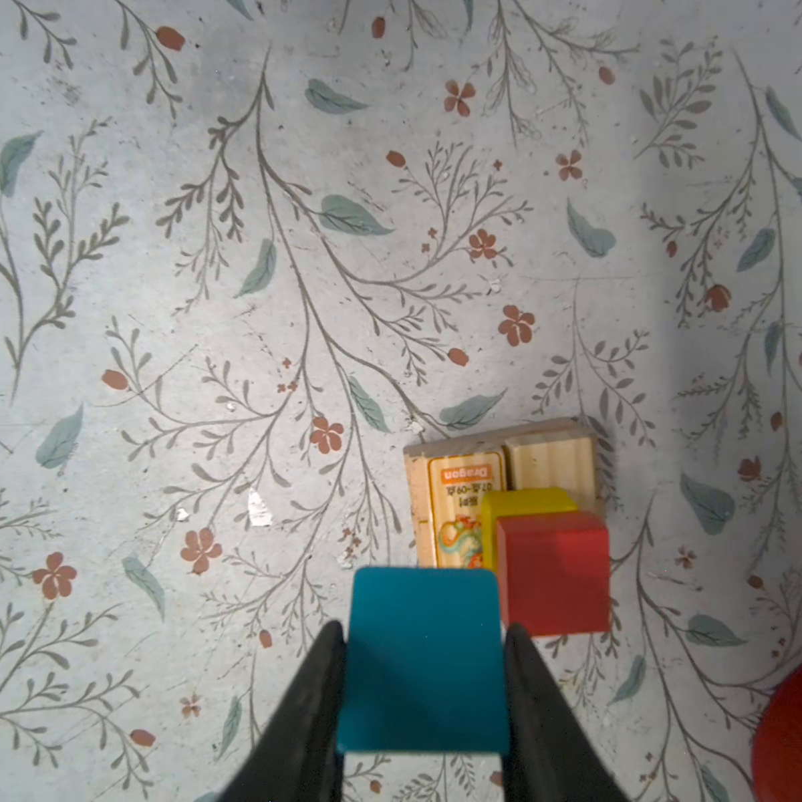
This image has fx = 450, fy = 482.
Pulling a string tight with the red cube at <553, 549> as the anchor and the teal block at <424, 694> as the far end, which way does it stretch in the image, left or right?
left

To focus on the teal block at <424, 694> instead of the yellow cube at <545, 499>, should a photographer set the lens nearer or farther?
nearer

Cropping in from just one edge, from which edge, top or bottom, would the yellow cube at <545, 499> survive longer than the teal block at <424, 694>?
bottom

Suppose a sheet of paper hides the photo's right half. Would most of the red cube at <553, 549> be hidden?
yes

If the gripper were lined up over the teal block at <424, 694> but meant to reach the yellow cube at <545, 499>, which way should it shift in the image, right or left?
right

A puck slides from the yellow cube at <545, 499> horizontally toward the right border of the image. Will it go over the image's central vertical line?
no

